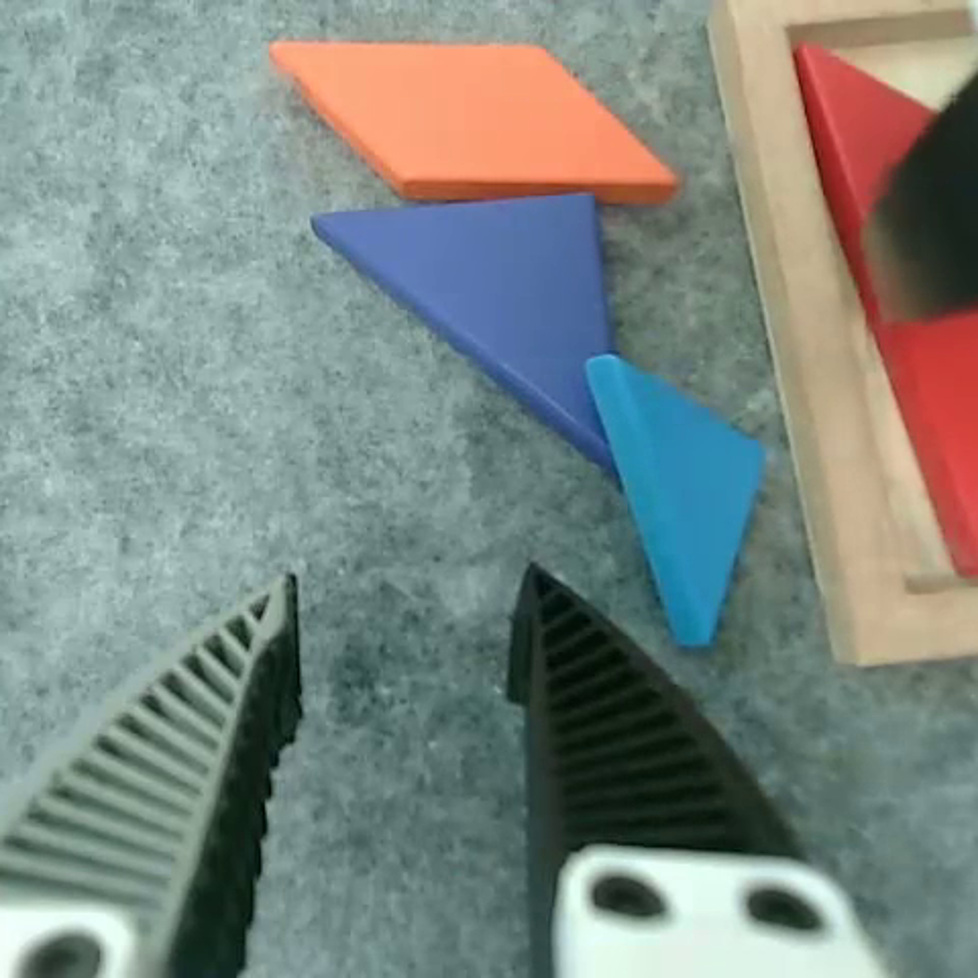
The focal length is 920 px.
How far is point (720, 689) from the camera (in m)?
0.144
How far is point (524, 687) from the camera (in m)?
0.123
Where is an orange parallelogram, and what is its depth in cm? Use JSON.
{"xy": [471, 119], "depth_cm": 15.8}
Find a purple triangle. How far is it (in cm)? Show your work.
Position in the image: (500, 286)
Endpoints: (457, 348), (584, 194)
Size in pixels = √((584 - 457)² + (348 - 194)²) = 200 px
True size ≈ 3.4 cm
Distance = focal length · true size / size in pixels = 920 · 3.4 / 200 = 15.6 cm
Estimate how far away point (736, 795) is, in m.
0.090
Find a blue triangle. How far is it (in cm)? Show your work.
Position in the image: (675, 477)
Endpoints: (630, 508), (763, 463)
Size in pixels = √((763 - 630)² + (508 - 463)²) = 140 px
True size ≈ 2.3 cm
Distance = focal length · true size / size in pixels = 920 · 2.3 / 140 = 15.1 cm
